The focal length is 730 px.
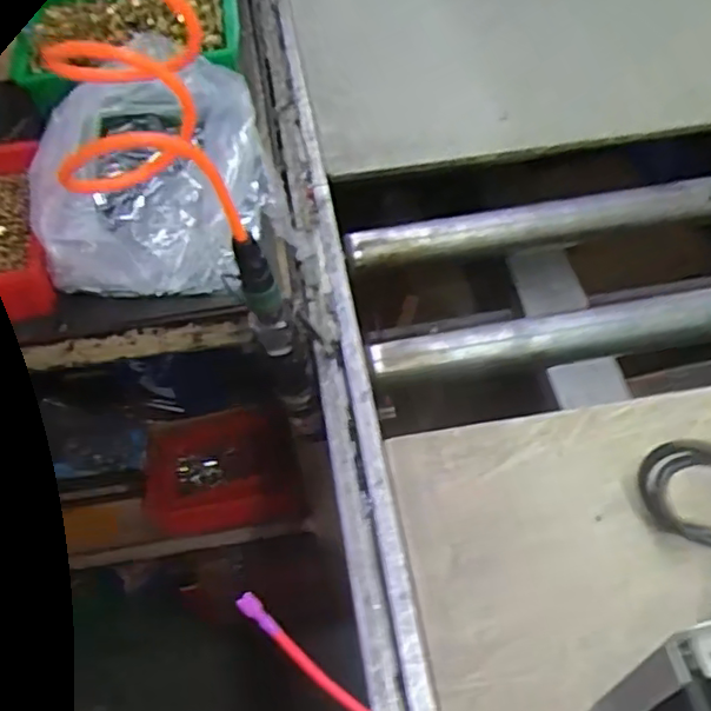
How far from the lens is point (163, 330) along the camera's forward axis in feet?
2.130

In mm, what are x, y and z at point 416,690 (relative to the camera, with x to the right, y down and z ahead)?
(39, 216, 469)

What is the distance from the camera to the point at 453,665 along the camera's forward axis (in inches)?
18.53

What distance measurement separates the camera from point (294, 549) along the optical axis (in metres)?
0.994

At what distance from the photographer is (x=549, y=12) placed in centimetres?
95.9

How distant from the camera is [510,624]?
0.492 meters

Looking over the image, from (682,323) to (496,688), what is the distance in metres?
0.381

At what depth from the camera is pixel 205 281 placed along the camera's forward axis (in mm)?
675

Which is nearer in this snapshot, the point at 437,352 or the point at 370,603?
the point at 370,603

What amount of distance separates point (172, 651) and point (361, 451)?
0.823 meters

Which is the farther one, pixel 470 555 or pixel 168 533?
pixel 168 533

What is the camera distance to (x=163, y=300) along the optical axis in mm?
661

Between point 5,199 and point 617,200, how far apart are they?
0.628 meters

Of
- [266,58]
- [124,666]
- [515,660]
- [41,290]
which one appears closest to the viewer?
[515,660]

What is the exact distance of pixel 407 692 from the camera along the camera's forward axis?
1.545 feet

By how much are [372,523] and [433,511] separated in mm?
49

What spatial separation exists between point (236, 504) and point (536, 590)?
20.09 inches

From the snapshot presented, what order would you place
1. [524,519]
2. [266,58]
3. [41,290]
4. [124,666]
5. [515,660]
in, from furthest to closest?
[124,666], [266,58], [41,290], [524,519], [515,660]

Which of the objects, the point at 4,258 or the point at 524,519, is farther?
the point at 4,258

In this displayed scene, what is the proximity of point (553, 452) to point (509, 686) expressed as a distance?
7.08 inches

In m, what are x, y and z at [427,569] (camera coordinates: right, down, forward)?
(0.051, 0.149, 0.509)

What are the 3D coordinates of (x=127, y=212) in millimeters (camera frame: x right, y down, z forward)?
(-229, -144, 733)

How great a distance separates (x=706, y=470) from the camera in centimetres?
54.3
